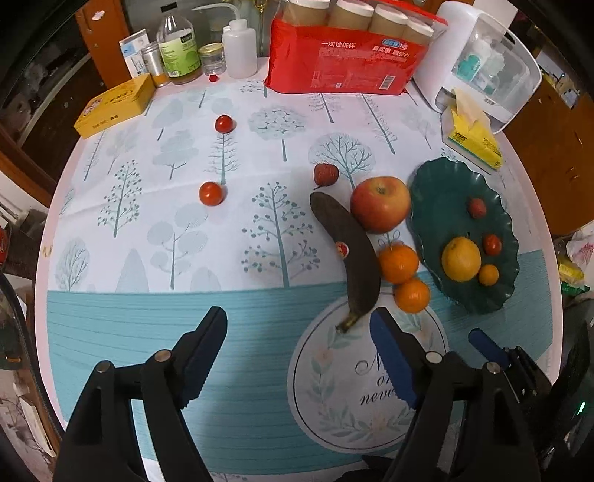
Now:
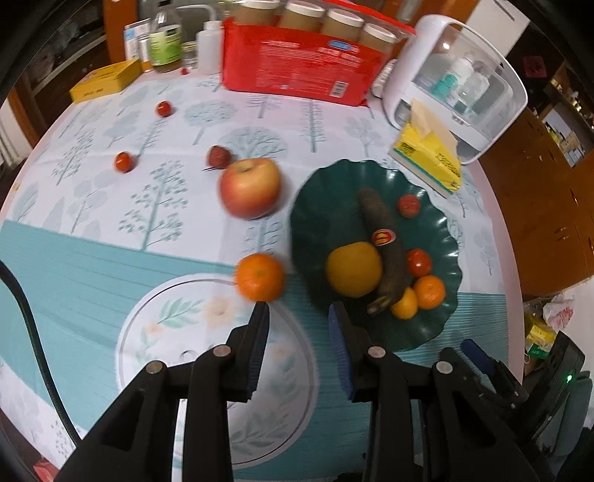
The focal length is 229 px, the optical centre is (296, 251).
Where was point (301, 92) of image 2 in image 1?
[354, 88]
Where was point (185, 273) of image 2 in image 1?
[338, 296]
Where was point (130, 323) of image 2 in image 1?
[297, 360]
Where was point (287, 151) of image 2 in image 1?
[373, 155]
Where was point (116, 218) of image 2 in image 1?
[232, 259]
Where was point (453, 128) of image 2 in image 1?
[486, 108]
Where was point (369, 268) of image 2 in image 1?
[476, 257]
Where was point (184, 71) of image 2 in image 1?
[213, 78]
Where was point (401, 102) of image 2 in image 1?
[441, 89]
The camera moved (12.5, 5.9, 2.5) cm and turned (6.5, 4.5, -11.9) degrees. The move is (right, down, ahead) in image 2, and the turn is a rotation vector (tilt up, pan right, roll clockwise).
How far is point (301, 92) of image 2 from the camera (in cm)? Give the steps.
Same point in image 1: (354, 88)
Lens distortion: too large to triangulate
Depth ≈ 35.0 cm
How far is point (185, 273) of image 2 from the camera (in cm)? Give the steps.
Same point in image 1: (338, 296)
Lens distortion: too large to triangulate
Depth ≈ 20.9 cm
